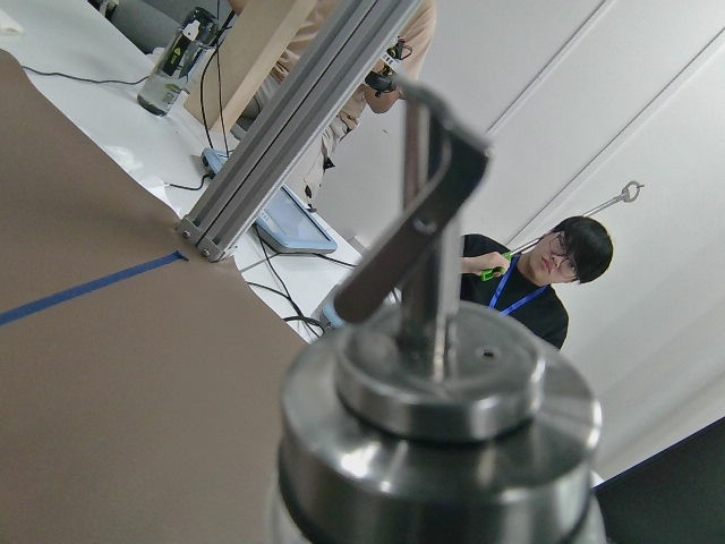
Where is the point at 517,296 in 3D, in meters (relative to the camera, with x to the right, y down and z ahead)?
(0.482, 0.082, 1.650)

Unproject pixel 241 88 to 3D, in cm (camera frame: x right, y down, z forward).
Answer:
(-29.2, -43.3, 125.3)

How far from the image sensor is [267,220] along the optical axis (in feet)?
3.391

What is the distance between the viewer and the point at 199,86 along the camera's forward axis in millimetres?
1250

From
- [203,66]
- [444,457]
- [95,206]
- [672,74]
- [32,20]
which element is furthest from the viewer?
[672,74]

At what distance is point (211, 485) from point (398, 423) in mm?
328

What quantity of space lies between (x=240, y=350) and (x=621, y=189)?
2.180m

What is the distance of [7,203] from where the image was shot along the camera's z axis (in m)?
0.487

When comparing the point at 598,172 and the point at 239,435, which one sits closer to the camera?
the point at 239,435

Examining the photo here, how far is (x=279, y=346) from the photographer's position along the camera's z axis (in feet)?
2.006

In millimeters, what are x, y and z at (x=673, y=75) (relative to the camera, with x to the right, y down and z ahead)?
(1266, -797, 2135)

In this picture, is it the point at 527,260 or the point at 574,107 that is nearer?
the point at 527,260

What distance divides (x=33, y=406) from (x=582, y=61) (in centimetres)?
238.0

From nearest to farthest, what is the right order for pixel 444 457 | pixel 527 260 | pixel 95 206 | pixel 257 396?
pixel 444 457 < pixel 257 396 < pixel 95 206 < pixel 527 260

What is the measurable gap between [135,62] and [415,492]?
1.411 m

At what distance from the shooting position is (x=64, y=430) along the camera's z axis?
0.362 meters

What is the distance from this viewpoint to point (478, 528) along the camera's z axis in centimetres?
12.7

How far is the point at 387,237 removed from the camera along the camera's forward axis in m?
0.142

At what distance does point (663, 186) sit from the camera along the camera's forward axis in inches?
88.24

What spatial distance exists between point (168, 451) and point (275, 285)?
535 mm

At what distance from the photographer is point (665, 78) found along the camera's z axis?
214.4 centimetres

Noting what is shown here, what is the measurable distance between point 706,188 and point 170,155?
85.52 inches

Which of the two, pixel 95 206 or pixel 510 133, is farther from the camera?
pixel 510 133
